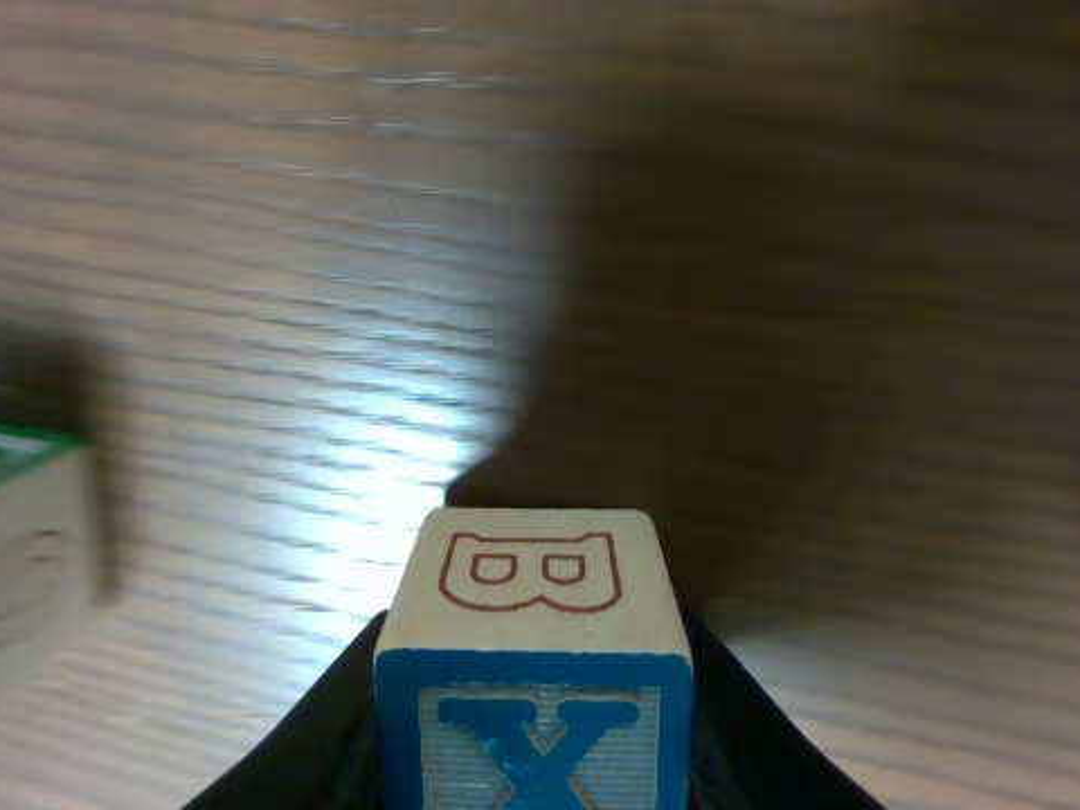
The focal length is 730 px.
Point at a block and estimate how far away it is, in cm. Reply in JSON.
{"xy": [532, 655], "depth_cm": 7.2}
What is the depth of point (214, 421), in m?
0.10
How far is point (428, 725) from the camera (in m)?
0.07
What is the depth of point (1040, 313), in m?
0.08
